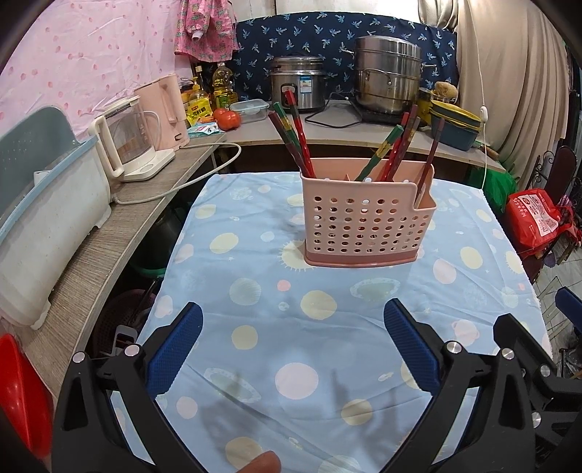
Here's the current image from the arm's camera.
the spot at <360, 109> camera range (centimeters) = 76.3
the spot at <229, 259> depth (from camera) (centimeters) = 35.8
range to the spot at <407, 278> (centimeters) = 30.1
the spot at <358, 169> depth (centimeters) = 28.7
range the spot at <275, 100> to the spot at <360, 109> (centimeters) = 35.8
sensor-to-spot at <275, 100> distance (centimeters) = 83.4
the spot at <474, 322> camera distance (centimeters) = 22.9
